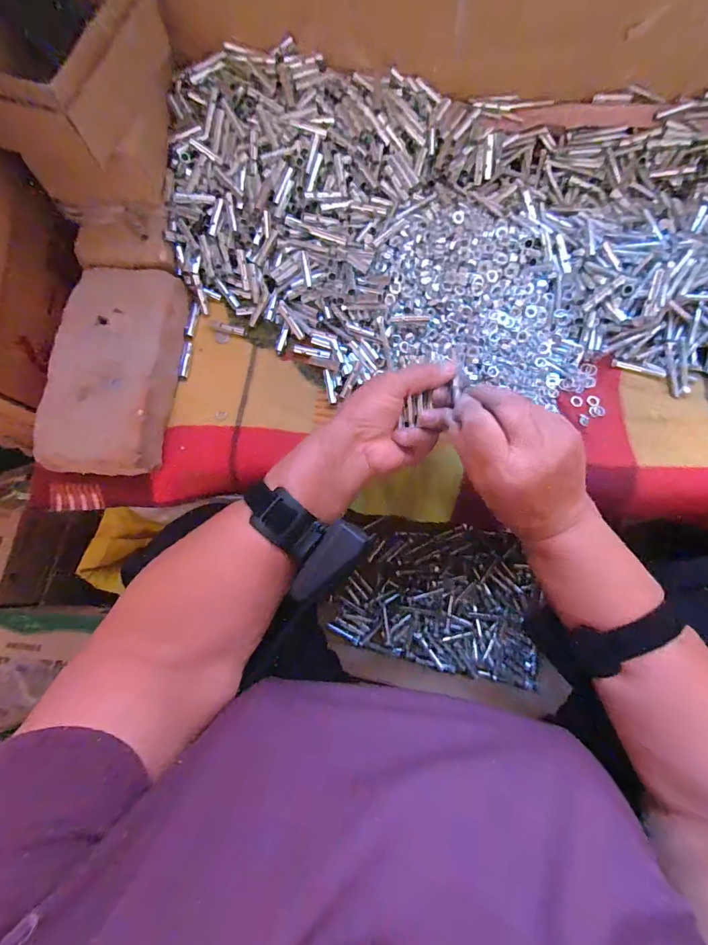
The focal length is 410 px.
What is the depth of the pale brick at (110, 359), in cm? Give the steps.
Opposite edges: (135, 269), (90, 474)
Physical size ≈ 22.8 cm
Size in pixels = sqrt((135 - 90)^2 + (474 - 269)^2) = 210 px
Distance = focal length * physical size / size in pixels = 410 * 22.8 / 210 = 44.5 cm
